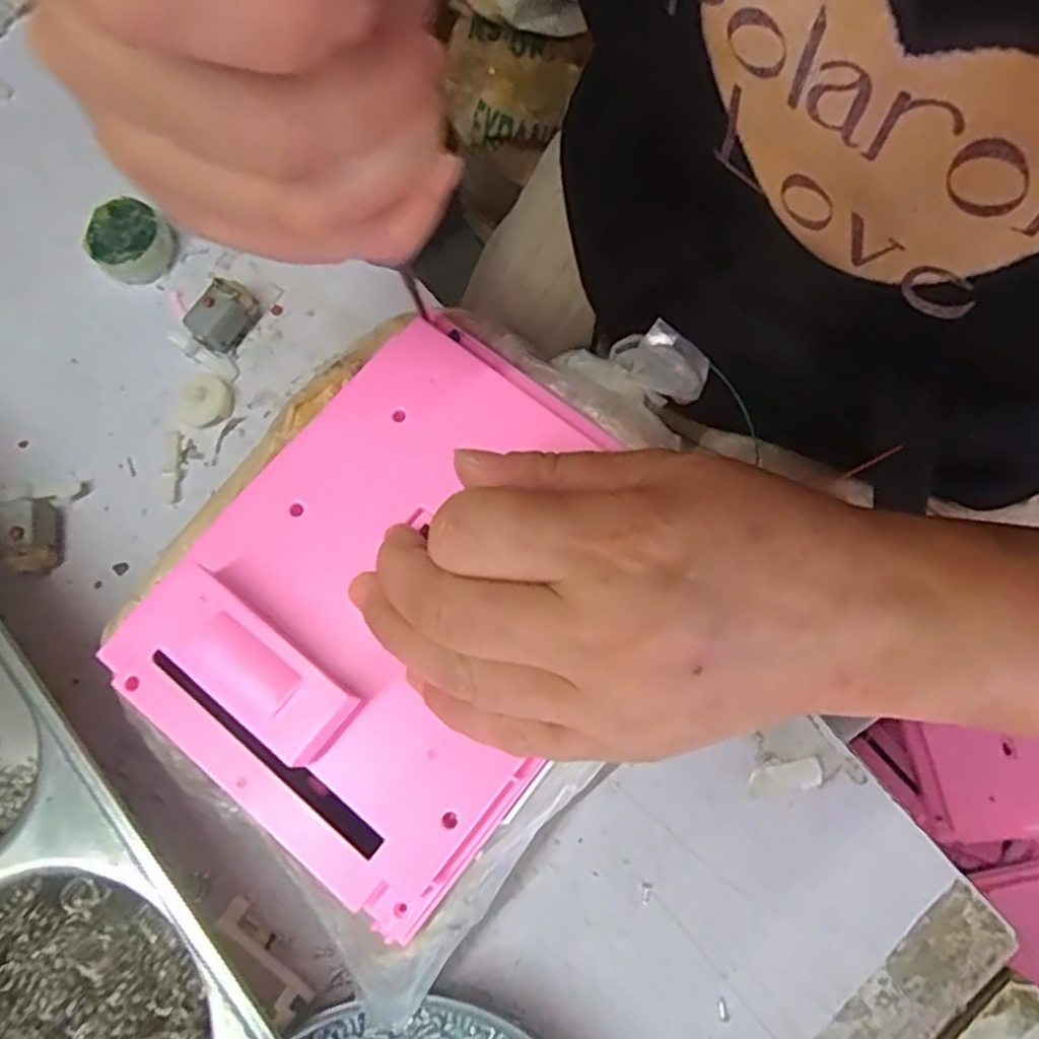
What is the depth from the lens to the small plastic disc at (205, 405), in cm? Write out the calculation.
Edges: (176, 401), (234, 401)
Real size across the view ≈ 2.4 cm
Size in pixels = 234 - 176 = 58 px
Focal length ≈ 750 px
Depth = focal length * real size / size in pixels = 750 * 2.4 / 58 = 31.0 cm
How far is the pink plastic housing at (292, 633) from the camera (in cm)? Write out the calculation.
Edges: (603, 429), (251, 818)
Real size across the view ≈ 15.8 cm
Size in pixels = sqrt((603 - 251)^2 + (818 - 429)^2) = 525 px
Depth = focal length * real size / size in pixels = 750 * 15.8 / 525 = 22.6 cm
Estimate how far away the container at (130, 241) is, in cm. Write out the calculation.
Edges: (81, 241), (178, 242)
Real size across the view ≈ 4.2 cm
Size in pixels = sqrt((178 - 81)^2 + (242 - 241)^2) = 97 px
Depth = focal length * real size / size in pixels = 750 * 4.2 / 97 = 32.5 cm
